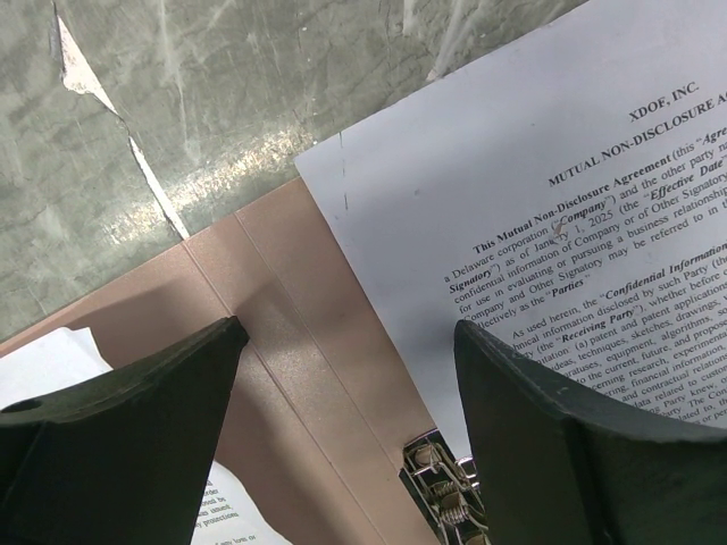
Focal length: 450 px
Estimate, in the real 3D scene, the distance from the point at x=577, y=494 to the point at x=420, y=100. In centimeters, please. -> 11 cm.
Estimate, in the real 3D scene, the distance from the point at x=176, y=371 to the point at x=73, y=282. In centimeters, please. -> 7 cm.
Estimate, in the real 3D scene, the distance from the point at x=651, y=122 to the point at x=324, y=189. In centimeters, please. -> 10 cm.
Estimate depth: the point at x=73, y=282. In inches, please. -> 6 in.
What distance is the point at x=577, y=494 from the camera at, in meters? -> 0.06 m.
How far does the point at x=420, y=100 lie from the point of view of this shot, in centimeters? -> 13 cm.
